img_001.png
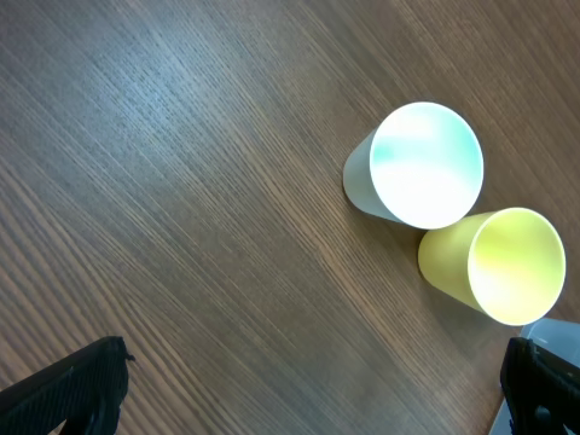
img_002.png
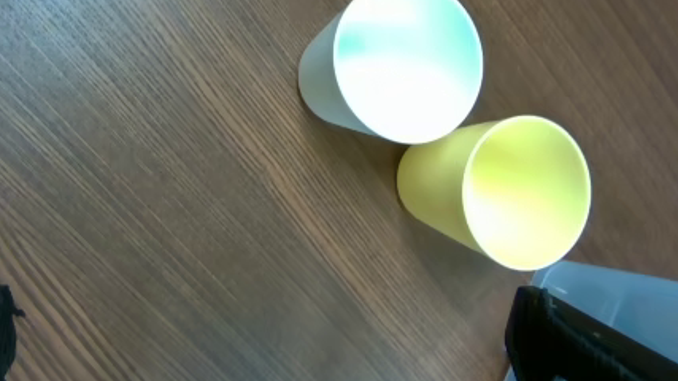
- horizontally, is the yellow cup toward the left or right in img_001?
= right
